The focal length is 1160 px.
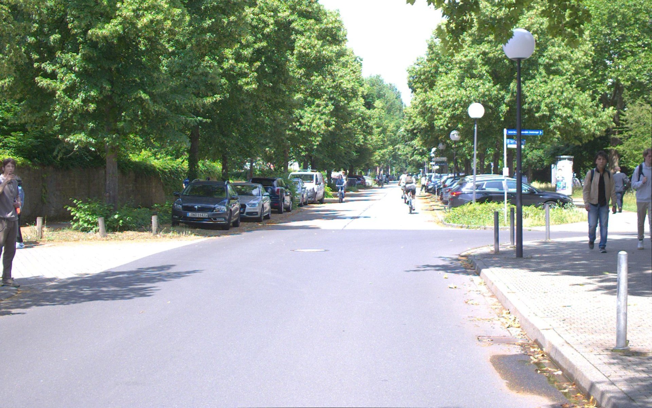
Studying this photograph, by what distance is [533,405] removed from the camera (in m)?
8.03

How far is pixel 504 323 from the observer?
1260 centimetres

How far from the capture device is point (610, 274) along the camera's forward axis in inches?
653

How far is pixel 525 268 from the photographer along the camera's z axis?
18.0 meters

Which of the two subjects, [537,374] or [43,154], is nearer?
[537,374]

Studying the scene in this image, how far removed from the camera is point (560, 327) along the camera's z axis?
1107 cm

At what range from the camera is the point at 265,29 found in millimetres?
39630

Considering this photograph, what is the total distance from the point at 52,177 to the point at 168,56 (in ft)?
22.3

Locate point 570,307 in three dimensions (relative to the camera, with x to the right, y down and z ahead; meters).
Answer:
(2.70, 1.18, 12.76)

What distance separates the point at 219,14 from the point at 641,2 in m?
41.9

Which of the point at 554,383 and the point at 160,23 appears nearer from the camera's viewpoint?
the point at 554,383

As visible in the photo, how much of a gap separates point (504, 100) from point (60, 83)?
917 inches

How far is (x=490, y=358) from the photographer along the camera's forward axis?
400 inches

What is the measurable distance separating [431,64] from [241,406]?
44.0 meters

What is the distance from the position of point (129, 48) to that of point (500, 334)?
951 inches

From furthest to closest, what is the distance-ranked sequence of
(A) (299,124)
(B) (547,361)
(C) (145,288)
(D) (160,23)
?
(A) (299,124)
(D) (160,23)
(C) (145,288)
(B) (547,361)

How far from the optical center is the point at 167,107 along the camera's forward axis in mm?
29860

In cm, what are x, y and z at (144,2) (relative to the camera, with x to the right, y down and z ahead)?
(-432, -472, 2799)

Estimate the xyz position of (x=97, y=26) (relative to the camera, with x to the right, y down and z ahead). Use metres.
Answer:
(-5.54, -4.21, 28.44)

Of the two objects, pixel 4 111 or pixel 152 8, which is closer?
pixel 152 8

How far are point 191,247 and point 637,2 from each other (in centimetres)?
4861

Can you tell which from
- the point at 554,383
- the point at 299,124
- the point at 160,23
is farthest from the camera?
the point at 299,124

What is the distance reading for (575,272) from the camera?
55.9 ft
